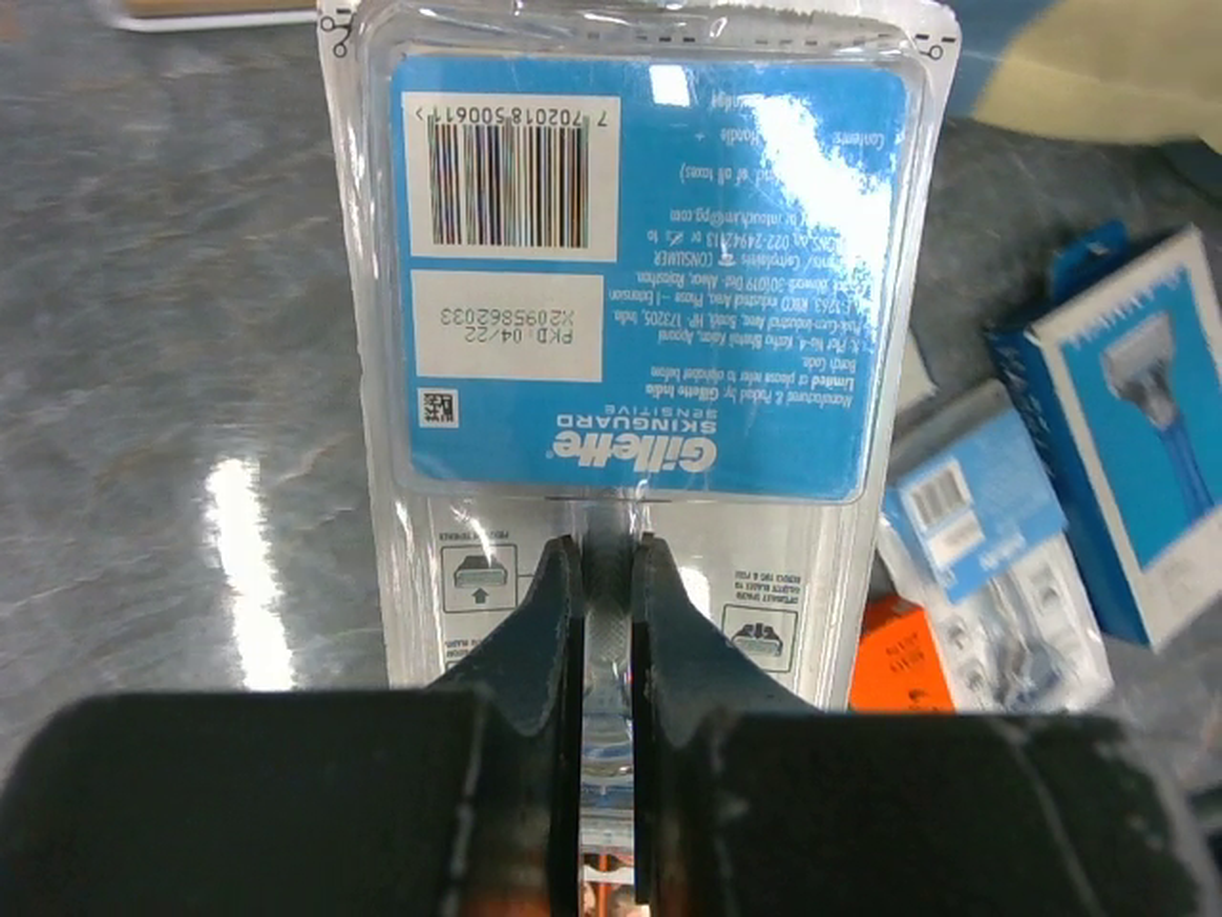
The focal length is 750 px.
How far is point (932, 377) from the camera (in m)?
0.372
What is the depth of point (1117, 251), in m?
0.372
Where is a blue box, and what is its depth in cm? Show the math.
Pixel: (1110, 371)
Edge pixels: (1082, 239), (1184, 625)
Span in pixels = √((1184 − 1082)² + (625 − 239)²) = 399 px
Actual span ≈ 21.3 cm
Depth = focal length × actual span / span in pixels = 750 × 21.3 / 399 = 40.0 cm
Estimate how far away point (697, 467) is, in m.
0.129
